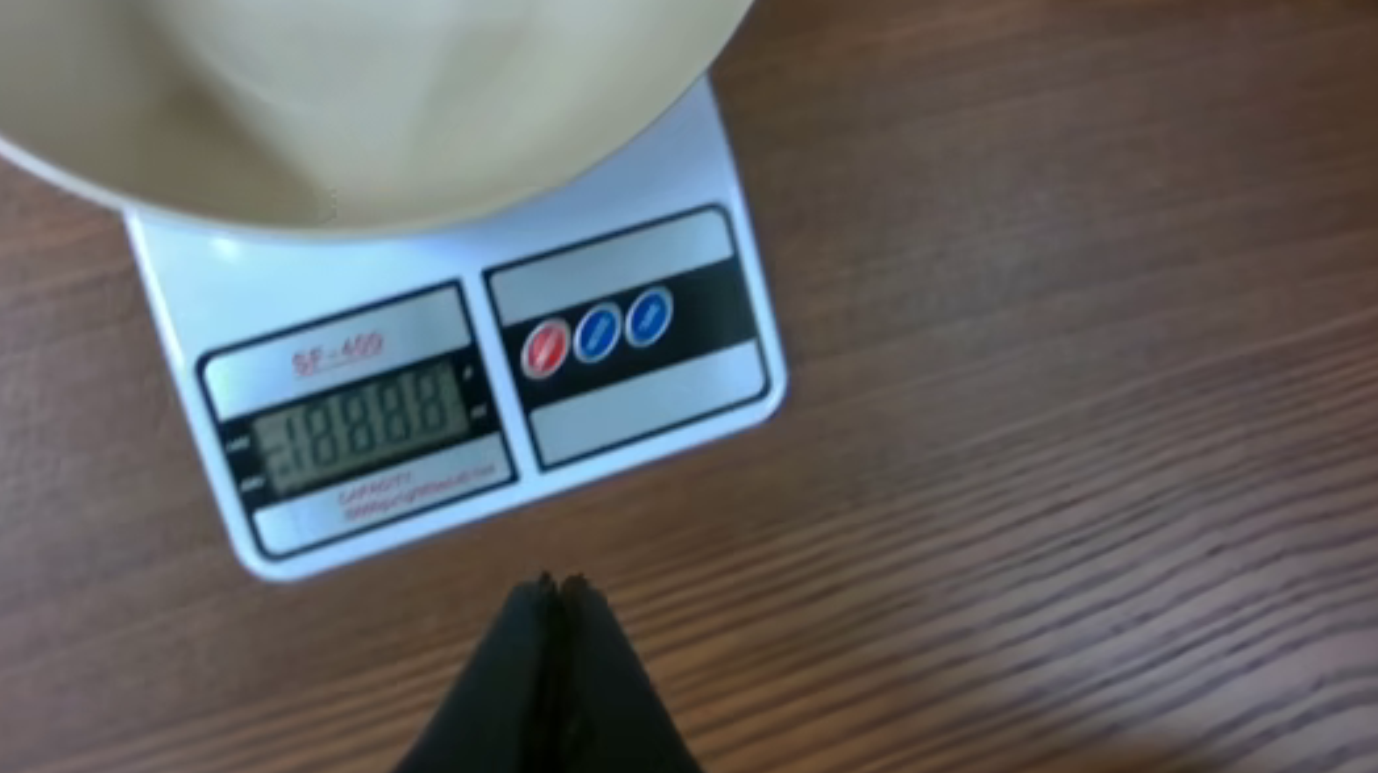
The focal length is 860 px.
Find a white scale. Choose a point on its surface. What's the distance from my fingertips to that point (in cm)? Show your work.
Where the fingertips would meet: at (559, 627), depth: about 9.5 cm
White scale: at (427, 377), depth: about 21.8 cm
Ahead = object depth - fingertip depth = 21.8 - 9.5 = 12.3 cm
Right of the fingertips: about -3.5 cm
Down from the fingertips: about -2.1 cm
Total distance = sqrt(ahead^2 + right^2 + down^2) = sqrt(12.3^2 + (-3.5)^2 + (-2.1)^2) = 13.0 cm
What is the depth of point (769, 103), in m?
0.255
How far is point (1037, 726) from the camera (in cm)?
26.4
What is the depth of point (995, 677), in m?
0.262
